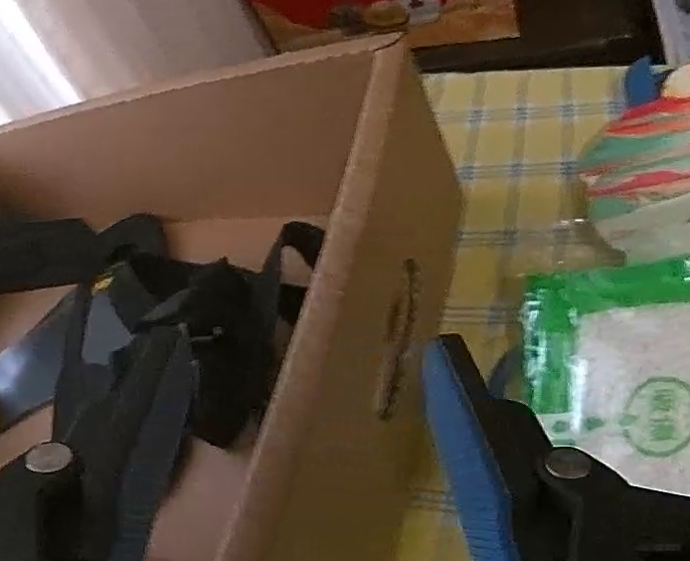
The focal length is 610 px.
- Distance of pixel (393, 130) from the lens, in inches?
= 9.1
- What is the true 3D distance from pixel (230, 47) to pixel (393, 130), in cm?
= 45.1
